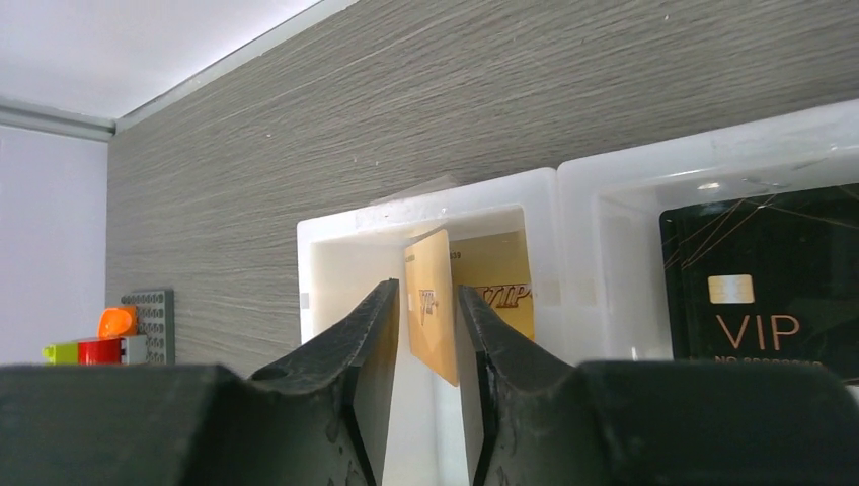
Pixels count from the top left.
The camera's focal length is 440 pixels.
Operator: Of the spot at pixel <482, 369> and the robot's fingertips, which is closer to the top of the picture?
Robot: The robot's fingertips
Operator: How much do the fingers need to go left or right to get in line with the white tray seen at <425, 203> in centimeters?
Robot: Right: 0.1 cm
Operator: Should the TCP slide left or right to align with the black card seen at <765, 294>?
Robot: Right
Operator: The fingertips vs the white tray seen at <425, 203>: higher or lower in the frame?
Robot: Lower
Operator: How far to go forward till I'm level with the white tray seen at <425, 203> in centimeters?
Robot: 2.7 cm
